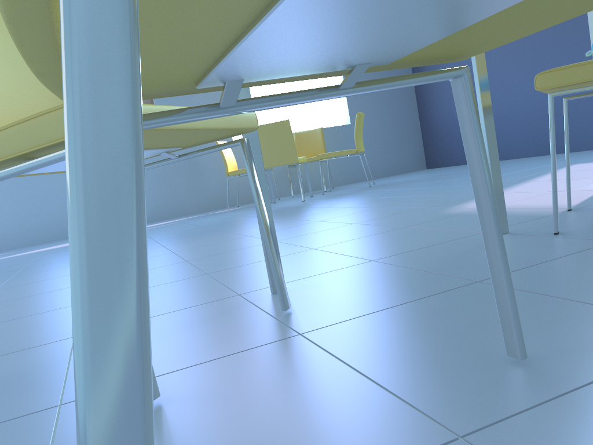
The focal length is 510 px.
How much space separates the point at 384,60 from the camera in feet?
1.43

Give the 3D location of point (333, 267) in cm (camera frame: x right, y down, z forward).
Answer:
(9, 11, 130)

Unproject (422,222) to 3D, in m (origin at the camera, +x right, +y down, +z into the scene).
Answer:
(0.45, 0.00, 1.82)

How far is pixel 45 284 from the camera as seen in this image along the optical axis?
1.94m

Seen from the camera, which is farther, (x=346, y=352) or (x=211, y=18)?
(x=346, y=352)

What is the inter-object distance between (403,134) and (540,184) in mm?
4186

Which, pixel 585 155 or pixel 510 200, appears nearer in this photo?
pixel 510 200

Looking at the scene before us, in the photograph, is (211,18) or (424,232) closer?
(211,18)

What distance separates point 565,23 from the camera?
4370 millimetres

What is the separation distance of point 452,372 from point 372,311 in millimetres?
290

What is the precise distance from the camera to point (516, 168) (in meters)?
3.78

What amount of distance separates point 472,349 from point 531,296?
221mm

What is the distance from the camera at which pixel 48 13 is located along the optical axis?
0.72 feet

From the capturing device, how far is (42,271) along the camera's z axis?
2.44 m

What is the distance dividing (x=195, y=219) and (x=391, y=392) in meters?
4.13

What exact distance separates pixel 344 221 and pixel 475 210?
0.59 metres

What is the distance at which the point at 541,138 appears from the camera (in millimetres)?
4834

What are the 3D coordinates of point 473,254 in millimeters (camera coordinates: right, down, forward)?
(402, 72, 1167)

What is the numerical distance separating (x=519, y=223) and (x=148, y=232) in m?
3.06

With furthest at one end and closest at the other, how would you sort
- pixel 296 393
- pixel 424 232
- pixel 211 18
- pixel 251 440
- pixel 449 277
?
pixel 424 232
pixel 449 277
pixel 296 393
pixel 251 440
pixel 211 18

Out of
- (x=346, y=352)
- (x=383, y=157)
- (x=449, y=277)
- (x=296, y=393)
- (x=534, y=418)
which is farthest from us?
(x=383, y=157)

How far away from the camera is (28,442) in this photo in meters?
0.59

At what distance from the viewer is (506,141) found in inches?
207
